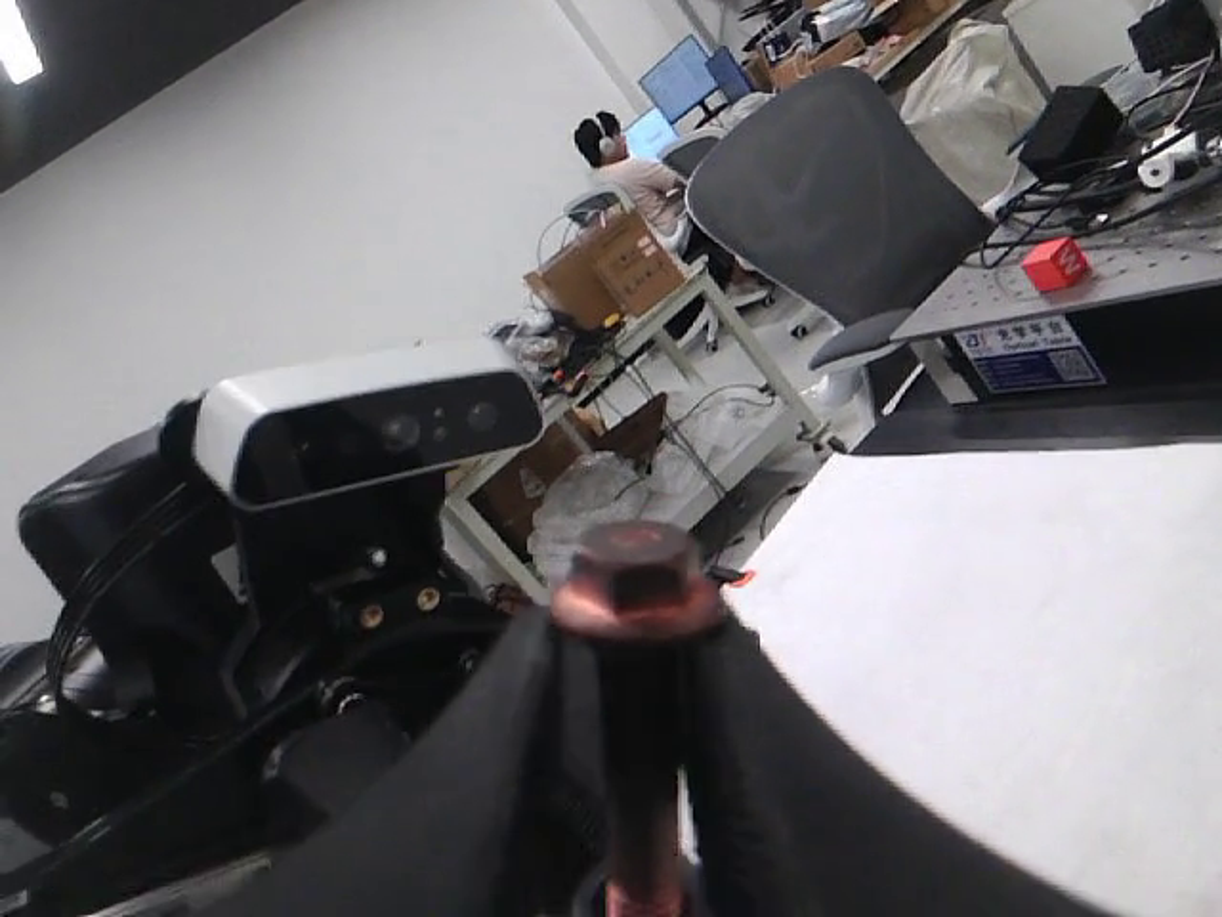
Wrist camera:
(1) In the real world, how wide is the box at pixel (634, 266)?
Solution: Around 18 cm
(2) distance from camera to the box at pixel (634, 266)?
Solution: Around 248 cm
